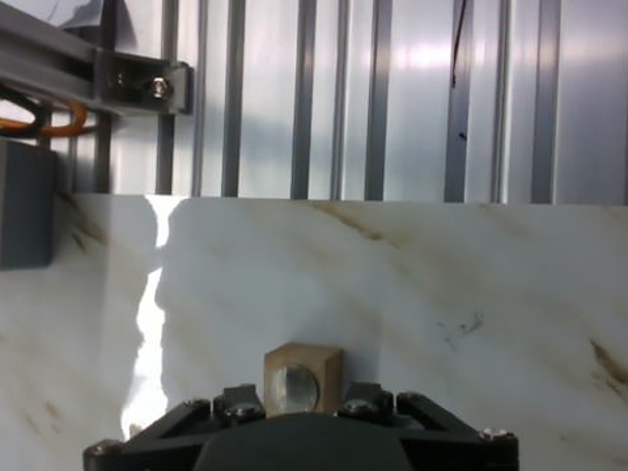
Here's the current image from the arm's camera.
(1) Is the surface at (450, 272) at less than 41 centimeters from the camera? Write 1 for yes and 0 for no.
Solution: 1
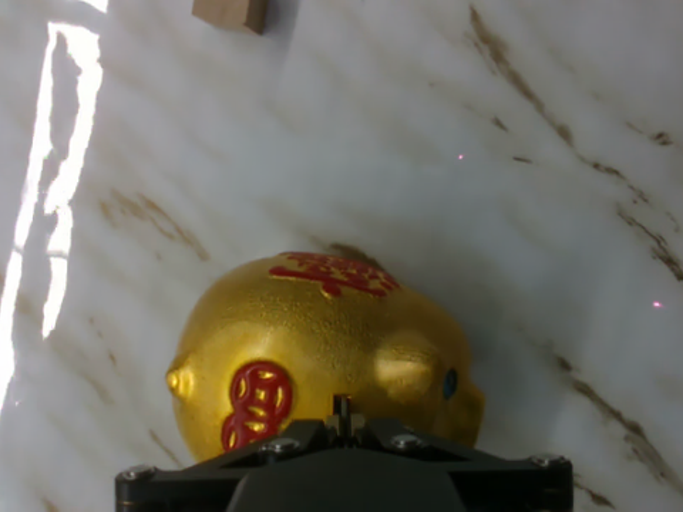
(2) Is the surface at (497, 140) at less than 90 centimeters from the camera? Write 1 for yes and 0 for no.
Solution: 1
